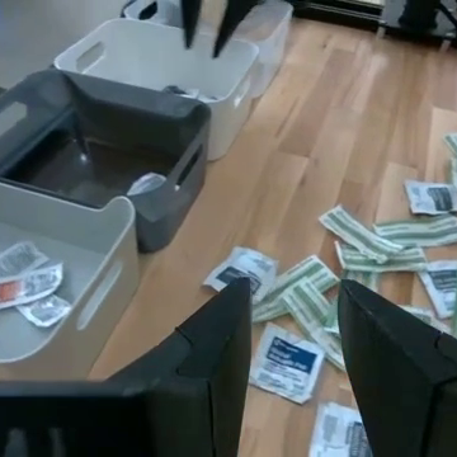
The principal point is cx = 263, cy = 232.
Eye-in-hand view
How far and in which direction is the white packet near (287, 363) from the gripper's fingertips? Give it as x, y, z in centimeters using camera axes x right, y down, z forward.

(0.8, 8.0, 19.9)

